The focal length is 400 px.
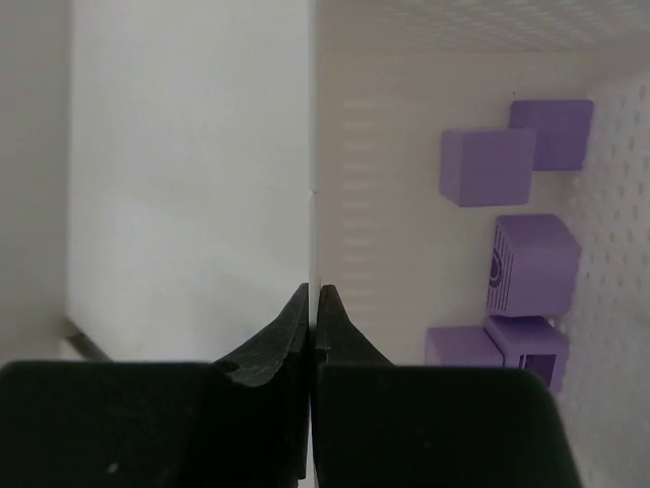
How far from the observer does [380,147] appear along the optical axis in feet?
0.651

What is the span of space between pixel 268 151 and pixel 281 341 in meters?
0.298

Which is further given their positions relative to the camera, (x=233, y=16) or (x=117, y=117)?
(x=117, y=117)

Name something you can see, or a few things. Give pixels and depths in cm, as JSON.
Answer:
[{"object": "white perforated tray", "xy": [386, 153], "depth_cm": 19.9}]

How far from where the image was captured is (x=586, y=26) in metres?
0.174

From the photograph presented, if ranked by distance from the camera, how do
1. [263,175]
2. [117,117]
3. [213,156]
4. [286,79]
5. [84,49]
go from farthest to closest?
[84,49], [117,117], [213,156], [263,175], [286,79]

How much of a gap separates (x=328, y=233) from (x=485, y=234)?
0.263 feet

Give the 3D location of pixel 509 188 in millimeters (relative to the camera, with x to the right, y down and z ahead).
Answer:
(80, -24, 181)

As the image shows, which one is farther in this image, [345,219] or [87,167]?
[87,167]

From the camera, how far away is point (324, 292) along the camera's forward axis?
0.130 m

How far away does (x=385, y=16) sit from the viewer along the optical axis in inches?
6.48

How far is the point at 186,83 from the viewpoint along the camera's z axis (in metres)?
0.428

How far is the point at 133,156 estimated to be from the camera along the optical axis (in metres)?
0.507

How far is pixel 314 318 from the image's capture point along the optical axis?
0.107 metres

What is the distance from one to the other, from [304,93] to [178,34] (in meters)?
0.200

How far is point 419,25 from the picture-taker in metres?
0.171

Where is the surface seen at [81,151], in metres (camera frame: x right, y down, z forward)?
(-0.382, -0.135, 0.597)

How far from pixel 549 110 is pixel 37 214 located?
0.756 meters
